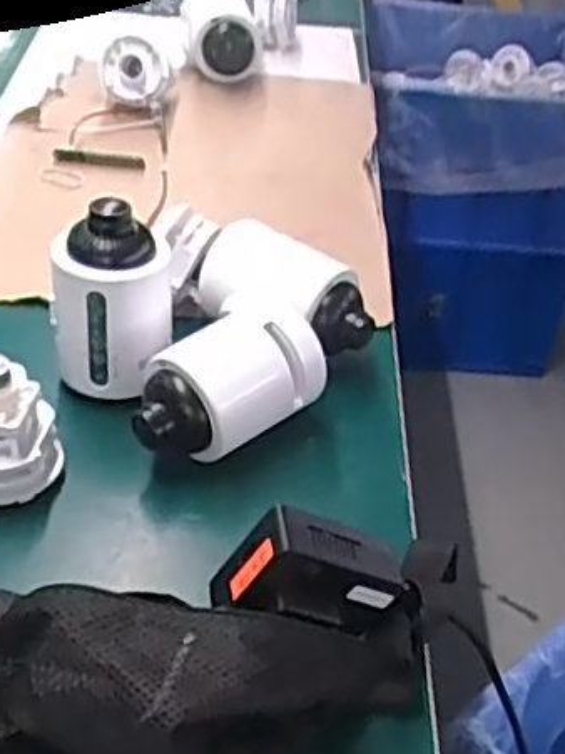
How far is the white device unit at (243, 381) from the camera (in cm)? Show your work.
Edges: (138, 438), (313, 330)
Real size ≈ 13.3 cm
Size in the image = √((313 − 138)² + (438 − 330)²) = 206 px
Focal length ≈ 970 px
Distance from the camera = focal length × real size ÷ size in the image = 970 × 13.3 ÷ 206 = 62.6 cm
